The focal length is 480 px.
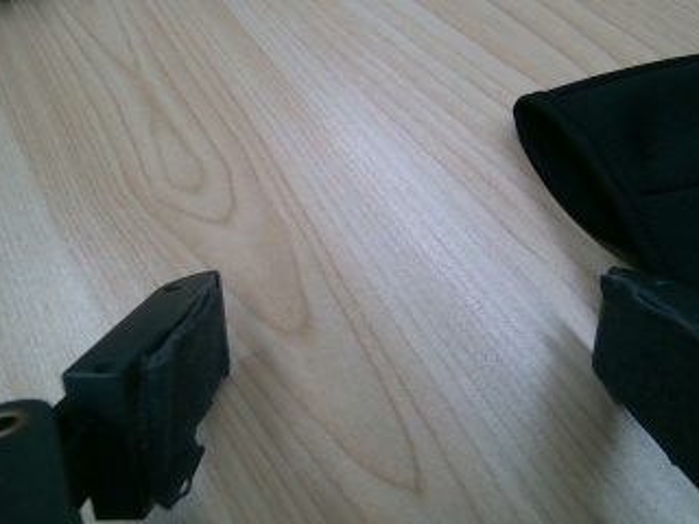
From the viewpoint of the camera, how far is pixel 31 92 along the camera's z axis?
0.477ft

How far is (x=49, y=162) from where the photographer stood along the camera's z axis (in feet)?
0.431

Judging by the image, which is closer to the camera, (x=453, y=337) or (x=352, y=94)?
(x=453, y=337)

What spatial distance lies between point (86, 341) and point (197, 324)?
4.6 cm

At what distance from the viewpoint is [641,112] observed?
0.355 ft

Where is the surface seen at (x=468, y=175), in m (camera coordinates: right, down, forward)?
(0.032, -0.023, 0.125)

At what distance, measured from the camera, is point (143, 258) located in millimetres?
116

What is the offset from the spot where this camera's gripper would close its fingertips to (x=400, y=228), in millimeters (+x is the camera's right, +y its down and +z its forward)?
(-1, -15, 6)

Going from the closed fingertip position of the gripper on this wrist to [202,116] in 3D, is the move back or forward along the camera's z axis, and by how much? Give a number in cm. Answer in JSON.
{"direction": "forward", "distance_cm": 2.6}

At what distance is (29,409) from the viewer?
0.199 feet

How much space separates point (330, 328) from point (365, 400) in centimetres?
1.8

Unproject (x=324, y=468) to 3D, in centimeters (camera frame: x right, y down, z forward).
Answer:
(-0.5, 4.0, 9.2)

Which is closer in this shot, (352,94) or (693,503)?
(693,503)

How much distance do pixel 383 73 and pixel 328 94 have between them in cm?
1.9

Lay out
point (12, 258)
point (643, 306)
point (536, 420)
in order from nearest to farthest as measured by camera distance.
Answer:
point (643, 306), point (536, 420), point (12, 258)

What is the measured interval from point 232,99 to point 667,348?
12.5 cm

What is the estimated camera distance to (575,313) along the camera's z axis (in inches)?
4.15

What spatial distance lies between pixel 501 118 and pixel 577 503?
0.324ft

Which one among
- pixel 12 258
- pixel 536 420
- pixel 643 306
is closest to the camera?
pixel 643 306

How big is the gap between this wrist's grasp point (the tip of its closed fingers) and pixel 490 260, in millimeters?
22

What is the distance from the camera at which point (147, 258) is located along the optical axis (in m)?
0.116

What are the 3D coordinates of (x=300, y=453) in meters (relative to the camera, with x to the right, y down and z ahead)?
(-0.010, 0.038, 0.093)

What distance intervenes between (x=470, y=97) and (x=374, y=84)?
2.9 cm

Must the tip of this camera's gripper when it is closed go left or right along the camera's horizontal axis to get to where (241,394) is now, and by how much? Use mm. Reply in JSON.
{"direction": "left", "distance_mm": 36}

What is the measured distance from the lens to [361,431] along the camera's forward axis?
95 mm

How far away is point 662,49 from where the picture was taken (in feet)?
0.485
